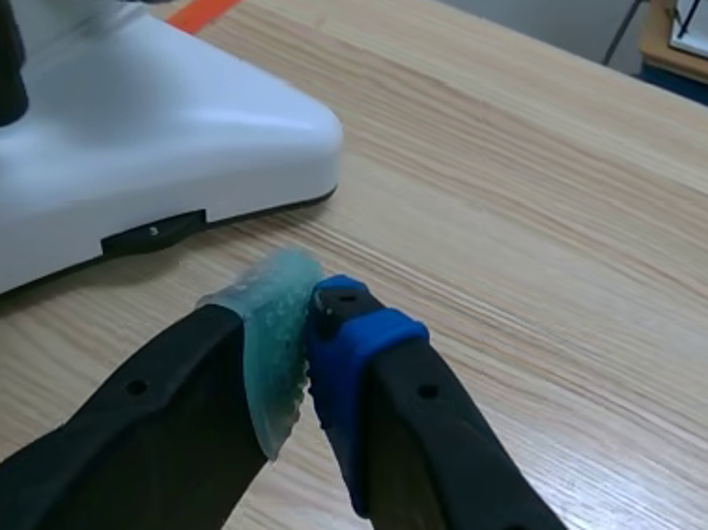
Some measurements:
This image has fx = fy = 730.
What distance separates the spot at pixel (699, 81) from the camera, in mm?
981 mm
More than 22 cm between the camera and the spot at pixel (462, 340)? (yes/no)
Yes
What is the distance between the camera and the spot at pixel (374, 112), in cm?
39.3 cm
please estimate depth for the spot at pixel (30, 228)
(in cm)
26.9 cm
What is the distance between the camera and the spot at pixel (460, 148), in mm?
381 mm
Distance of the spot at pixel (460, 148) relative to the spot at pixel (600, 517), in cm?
19.8 cm
